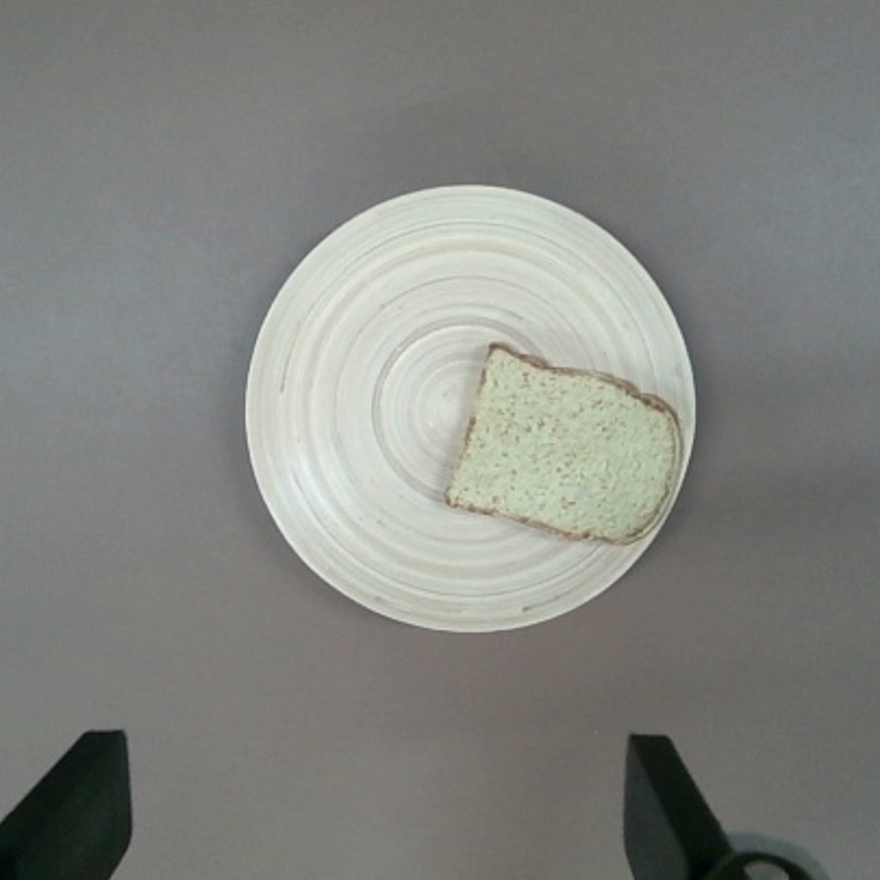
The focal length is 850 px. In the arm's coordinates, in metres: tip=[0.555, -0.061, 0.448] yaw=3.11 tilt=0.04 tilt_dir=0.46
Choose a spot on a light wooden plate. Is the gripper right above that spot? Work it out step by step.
Light wooden plate: at (359, 411)
Going straight down, the gripper lands at: (440, 485)
Offset right in the image: about -0.055 m
Offset up in the image: about 0.054 m
Image right, in the arm's axes = (cos(yaw), sin(yaw)) = (cos(3.11), sin(3.11)) = (-1.000, 0.032)
Image up, in the arm's axes = (-sin(yaw), cos(yaw)) = (-0.032, -1.000)
Move = offset right * image right + offset up * image up = -0.055 * (-1.000, 0.032) + 0.054 * (-0.032, -1.000) = (0.053, -0.056) m
New position = tip + move = (0.555, -0.061) + (0.053, -0.056) = (0.608, -0.117) m
Length of the move = sqrt(0.053^2 + (-0.056)^2) = 0.077 m
Lined up (within 0.02 m)? 0.077 >= 0.02, so no
